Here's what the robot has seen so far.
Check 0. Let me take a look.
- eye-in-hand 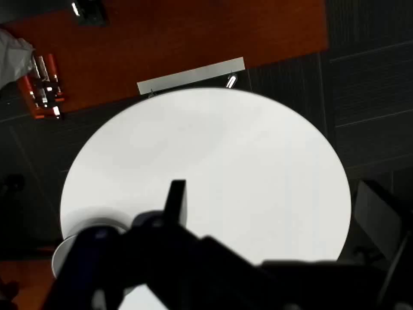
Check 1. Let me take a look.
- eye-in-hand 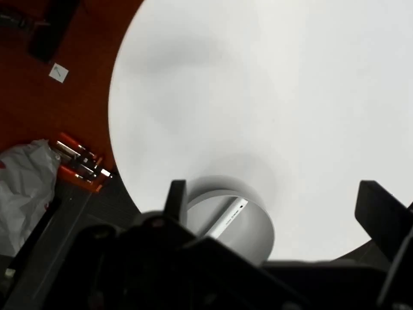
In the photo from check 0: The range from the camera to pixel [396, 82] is four feet.
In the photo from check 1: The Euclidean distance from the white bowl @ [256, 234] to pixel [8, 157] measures three feet.
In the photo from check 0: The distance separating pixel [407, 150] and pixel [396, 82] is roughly one foot.
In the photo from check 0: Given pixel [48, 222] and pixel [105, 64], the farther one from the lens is pixel [48, 222].
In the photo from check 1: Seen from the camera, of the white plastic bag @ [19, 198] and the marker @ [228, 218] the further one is the white plastic bag.
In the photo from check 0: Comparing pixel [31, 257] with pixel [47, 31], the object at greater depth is pixel [31, 257].
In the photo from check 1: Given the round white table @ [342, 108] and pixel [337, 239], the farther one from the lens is pixel [337, 239].
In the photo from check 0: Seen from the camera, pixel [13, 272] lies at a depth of five feet.
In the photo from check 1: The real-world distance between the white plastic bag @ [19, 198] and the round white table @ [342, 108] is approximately three feet.
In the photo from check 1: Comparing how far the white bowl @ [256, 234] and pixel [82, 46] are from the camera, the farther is pixel [82, 46].
